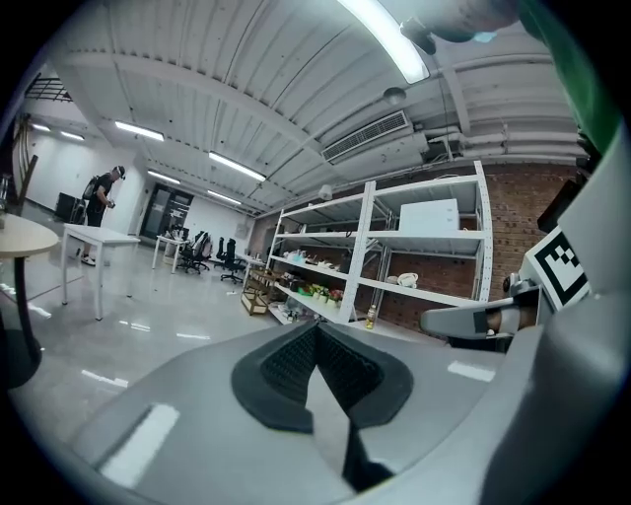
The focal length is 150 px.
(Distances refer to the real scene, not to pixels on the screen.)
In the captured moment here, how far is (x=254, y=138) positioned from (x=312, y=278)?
104.88 inches

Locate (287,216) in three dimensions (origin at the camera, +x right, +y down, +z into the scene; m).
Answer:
(-0.484, -0.628, 2.769)

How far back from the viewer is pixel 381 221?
1.860m

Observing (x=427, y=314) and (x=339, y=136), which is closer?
(x=427, y=314)

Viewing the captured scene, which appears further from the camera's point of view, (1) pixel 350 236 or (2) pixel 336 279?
(2) pixel 336 279

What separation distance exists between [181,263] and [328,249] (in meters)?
4.141

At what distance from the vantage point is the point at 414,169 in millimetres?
1505

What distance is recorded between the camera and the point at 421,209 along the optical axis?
0.982 m

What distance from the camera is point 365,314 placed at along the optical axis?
166.3 cm

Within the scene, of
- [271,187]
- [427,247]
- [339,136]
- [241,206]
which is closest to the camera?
[427,247]

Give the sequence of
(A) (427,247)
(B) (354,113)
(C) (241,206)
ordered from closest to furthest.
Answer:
(A) (427,247), (B) (354,113), (C) (241,206)

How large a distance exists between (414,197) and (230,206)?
598.5 cm

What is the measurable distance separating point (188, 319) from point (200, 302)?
61.6 centimetres

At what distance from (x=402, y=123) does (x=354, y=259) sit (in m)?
1.499

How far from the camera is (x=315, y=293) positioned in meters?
1.928

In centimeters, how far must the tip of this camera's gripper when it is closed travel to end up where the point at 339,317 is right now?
129.6

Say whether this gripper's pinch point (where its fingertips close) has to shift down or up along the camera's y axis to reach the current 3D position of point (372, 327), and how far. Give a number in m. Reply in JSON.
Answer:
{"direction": "down", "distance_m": 0.626}

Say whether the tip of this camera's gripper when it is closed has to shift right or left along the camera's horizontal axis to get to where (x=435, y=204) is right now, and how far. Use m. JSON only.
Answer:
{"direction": "right", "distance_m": 0.905}

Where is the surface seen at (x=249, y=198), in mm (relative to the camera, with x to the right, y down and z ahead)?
(-2283, -1842, 5005)

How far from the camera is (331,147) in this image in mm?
1809

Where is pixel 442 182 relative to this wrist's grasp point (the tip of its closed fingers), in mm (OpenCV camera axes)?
(956, -548, 730)

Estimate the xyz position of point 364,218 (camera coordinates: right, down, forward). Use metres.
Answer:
(0.486, -0.291, 1.339)

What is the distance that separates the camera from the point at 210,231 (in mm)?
5123

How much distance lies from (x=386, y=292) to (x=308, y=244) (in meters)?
1.693

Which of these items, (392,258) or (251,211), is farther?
(251,211)

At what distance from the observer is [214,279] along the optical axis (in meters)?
3.431

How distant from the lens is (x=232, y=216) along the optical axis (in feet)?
18.236
